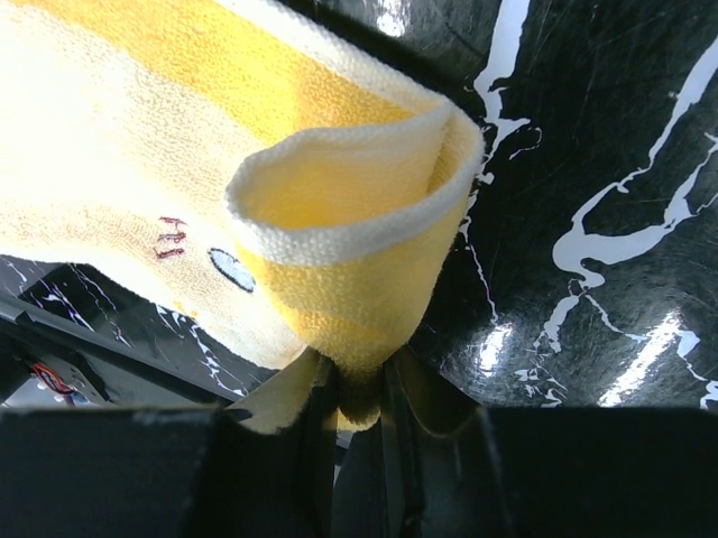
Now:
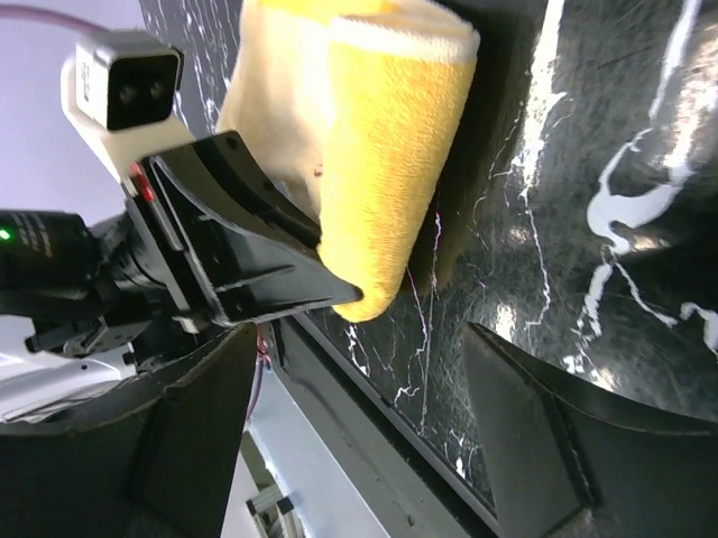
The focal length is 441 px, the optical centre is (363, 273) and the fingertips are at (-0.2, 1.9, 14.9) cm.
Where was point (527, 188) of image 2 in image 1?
[469, 224]
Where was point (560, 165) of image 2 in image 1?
[517, 200]
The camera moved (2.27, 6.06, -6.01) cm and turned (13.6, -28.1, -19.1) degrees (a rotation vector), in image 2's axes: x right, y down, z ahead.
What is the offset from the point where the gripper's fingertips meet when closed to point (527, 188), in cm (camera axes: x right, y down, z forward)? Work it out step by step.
Match in image 1: (469, 224)
Lens distortion: small
Corrected for the turn = (469, 224) rotated by (-13.6, 28.1, 19.1) degrees = (749, 425)
Disparity in y = 425 - 188 = 237 px
Pixels from centre = 425 - 273 = 152 px
Depth = (focal length × move down - pixels from centre × move ahead) / disparity = (441 × 6.06 - 152 × (-6.01)) / 237 = (2672.46 - (-913.52)) / 237 = 3585.98 / 237 = 15.1 cm
Right of the camera = (x - centre x) × depth / focal length = (527 - 363) × 15.1 / 441 = 5.6 cm
Down from the camera = (y - centre y) × depth / focal length = (188 - 273) × 15.1 / 441 = -2.9 cm
From the fingertips = (right, down, depth) - fingertips = (5.6, -2.9, 15.1) - (-0.2, 1.9, 14.9) = (5.8, -4.8, 0.2) cm
Between the fingers? no
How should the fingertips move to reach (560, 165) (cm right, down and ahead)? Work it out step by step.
Match in image 1: (517, 200)
Lens distortion: small
Corrected for the turn = (517, 200) rotated by (-13.6, 28.1, 19.1) degrees = (843, 421)
Disparity in x = 843 - 560 = 283 px
Pixels from centre = 843 - 363 = 480 px
Depth = (focal length × move right - pixels from centre × move ahead) / disparity = (441 × 2.27 - 480 × (-6.01)) / 283 = (1001.07 - (-2884.8)) / 283 = 3885.87 / 283 = 13.7 cm
Right of the camera = (x - centre x) × depth / focal length = (560 - 363) × 13.7 / 441 = 6.1 cm
Down from the camera = (y - centre y) × depth / focal length = (165 - 273) × 13.7 / 441 = -3.4 cm
From the fingertips = (right, down, depth) - fingertips = (6.1, -3.4, 13.7) - (-0.2, 1.9, 14.9) = (6.3, -5.3, -1.2) cm
Between the fingers? no
